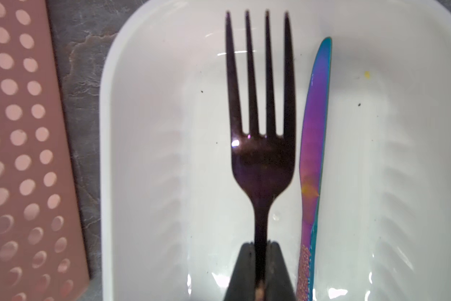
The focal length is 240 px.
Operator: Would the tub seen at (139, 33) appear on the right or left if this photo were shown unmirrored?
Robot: left
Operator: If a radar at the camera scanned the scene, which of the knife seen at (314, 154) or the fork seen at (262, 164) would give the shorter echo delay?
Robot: the fork
